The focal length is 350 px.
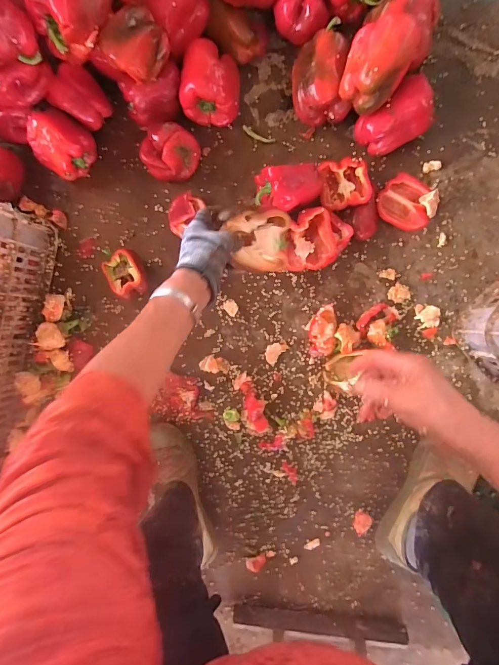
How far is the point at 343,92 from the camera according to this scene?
0.505m

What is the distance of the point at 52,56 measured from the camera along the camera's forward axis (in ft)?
1.731

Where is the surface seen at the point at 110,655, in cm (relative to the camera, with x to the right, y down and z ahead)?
(-6.2, 14.3, 15.7)

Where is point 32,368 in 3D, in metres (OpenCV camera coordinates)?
(-0.398, 0.066, 0.650)

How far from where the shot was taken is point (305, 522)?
63.5 centimetres

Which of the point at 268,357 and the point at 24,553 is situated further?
the point at 268,357

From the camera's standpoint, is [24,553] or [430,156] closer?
[24,553]

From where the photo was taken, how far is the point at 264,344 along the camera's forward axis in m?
0.627

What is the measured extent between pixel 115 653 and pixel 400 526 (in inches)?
20.98

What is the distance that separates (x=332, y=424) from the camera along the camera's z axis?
2.040ft

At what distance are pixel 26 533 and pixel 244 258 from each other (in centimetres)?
38.6

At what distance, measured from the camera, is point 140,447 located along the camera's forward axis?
306 millimetres

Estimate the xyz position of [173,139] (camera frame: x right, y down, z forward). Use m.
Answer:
(-0.121, -0.307, 0.565)

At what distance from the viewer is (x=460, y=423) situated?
0.308 metres

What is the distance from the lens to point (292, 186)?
0.532m

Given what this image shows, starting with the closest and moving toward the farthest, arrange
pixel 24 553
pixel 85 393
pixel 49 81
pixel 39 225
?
pixel 24 553 → pixel 85 393 → pixel 49 81 → pixel 39 225

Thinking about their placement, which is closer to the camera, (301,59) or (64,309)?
(301,59)

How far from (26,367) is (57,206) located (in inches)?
11.82

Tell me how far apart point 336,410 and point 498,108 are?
56.1 cm

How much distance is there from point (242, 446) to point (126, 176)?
0.530 meters

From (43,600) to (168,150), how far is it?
578 millimetres

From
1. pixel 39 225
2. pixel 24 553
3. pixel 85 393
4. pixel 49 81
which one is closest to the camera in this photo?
pixel 24 553

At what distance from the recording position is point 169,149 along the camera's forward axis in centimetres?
56.6
